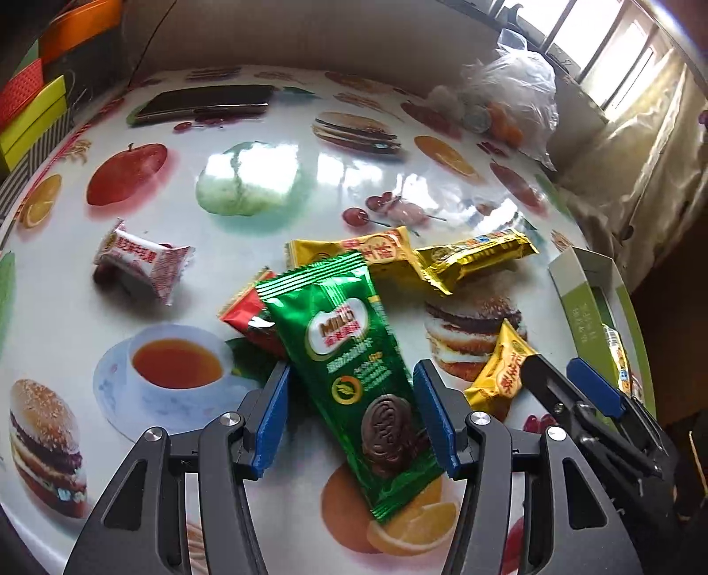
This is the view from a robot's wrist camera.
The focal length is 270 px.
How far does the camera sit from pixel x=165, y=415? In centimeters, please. ~9.8 cm
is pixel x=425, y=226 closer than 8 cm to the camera no
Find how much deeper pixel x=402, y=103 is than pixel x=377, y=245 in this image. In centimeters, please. ~17.2 cm
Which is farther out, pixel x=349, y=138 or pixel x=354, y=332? pixel x=349, y=138
